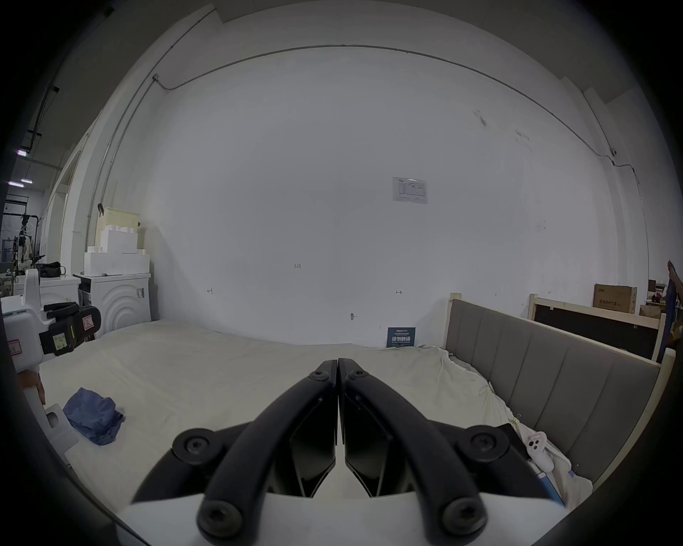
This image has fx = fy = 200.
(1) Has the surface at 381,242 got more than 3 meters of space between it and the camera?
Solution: no
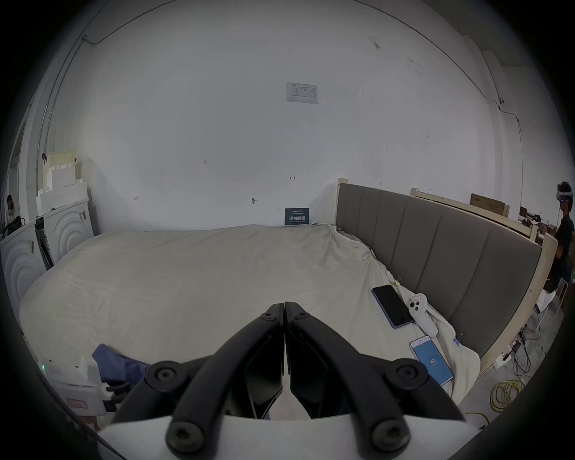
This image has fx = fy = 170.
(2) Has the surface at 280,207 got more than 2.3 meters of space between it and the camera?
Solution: no
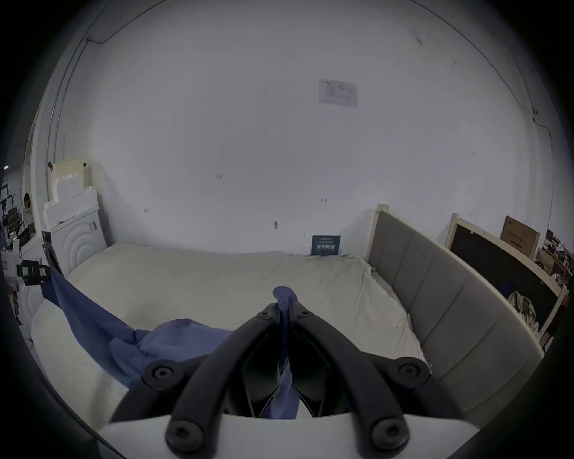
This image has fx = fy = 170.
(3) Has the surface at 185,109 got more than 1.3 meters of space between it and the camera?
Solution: no
